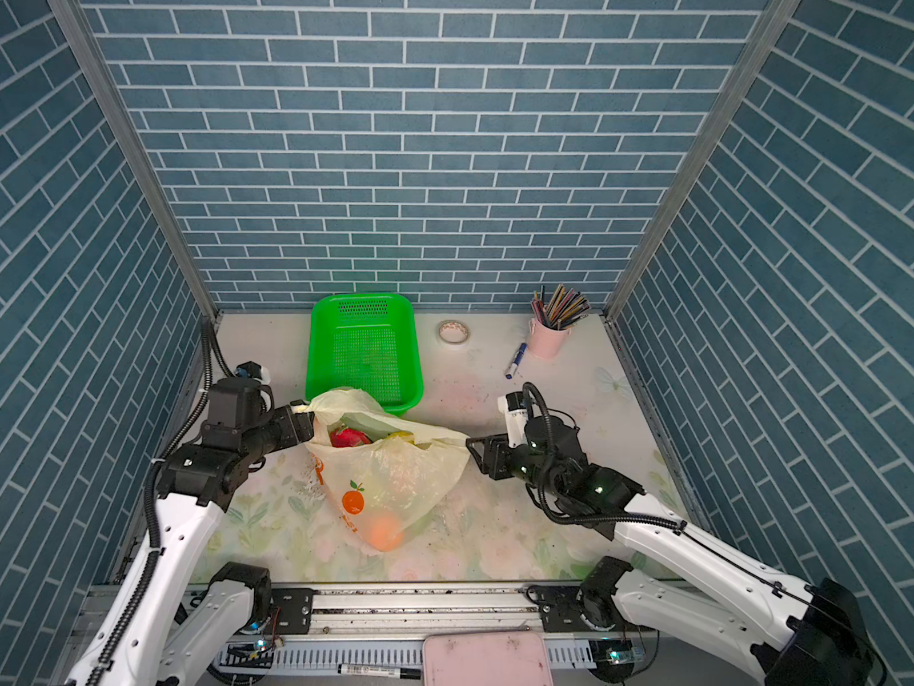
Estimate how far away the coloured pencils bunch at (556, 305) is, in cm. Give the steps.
Actual span ≈ 11.9 cm
Edge pixels: (539, 322), (573, 288)
Span in pixels = √((573 − 539)² + (322 − 288)²) = 48 px
Focal length ≈ 420 px
Depth = focal length × actual span / span in pixels = 420 × 11.9 / 48 = 104.1 cm
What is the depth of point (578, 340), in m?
1.181
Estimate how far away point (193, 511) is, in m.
0.462
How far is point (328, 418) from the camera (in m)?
0.756
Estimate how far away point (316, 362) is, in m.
1.006
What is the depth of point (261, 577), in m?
0.665
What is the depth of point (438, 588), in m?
0.787
